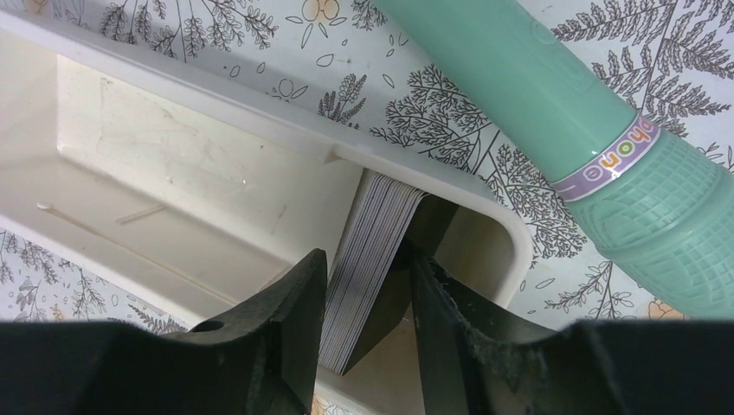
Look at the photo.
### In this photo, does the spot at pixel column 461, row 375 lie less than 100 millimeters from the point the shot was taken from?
Yes

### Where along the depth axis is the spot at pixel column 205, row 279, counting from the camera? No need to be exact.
165 millimeters

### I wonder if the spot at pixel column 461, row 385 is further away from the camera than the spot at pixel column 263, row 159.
No

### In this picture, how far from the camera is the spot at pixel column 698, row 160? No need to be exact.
113 millimeters

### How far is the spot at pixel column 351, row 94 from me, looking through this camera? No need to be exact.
173 millimeters

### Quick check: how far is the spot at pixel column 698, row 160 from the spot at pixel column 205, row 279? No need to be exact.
186 millimeters

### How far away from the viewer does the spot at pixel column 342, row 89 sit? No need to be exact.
174 millimeters

